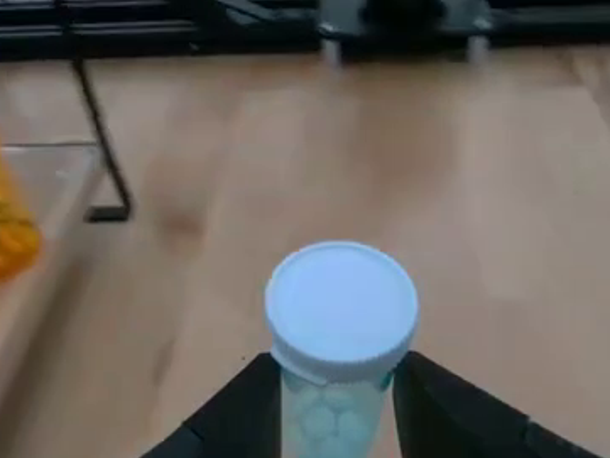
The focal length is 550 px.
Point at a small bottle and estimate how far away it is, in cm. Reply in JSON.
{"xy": [342, 299], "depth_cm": 9.4}
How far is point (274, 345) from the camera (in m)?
0.095
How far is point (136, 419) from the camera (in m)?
0.223
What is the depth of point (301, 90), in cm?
38.9
